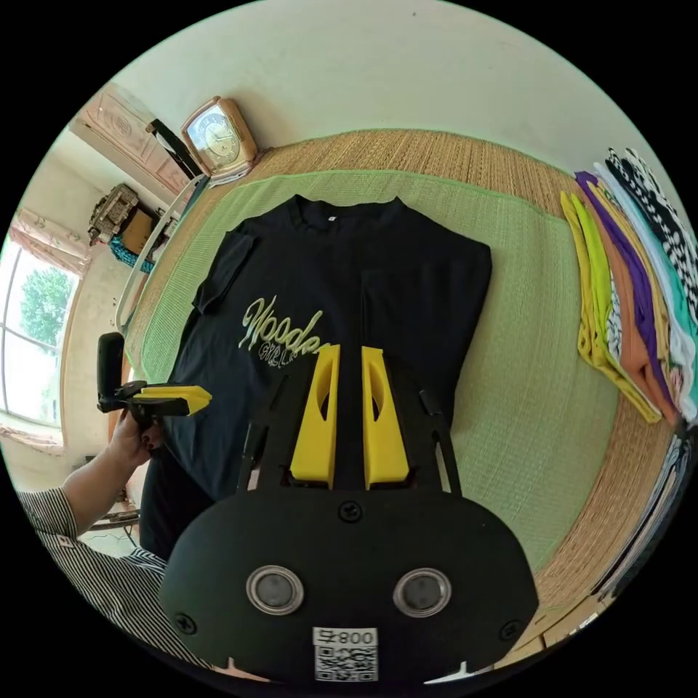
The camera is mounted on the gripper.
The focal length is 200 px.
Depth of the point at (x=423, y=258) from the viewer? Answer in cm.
~24.4 cm.
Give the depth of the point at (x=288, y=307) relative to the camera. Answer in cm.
~29.7 cm.
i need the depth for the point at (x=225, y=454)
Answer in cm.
~27.3 cm.
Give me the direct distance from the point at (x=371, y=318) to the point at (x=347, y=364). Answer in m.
~0.064 m.
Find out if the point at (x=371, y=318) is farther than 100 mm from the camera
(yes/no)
Yes.
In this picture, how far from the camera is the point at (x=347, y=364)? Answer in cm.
~24.9 cm.
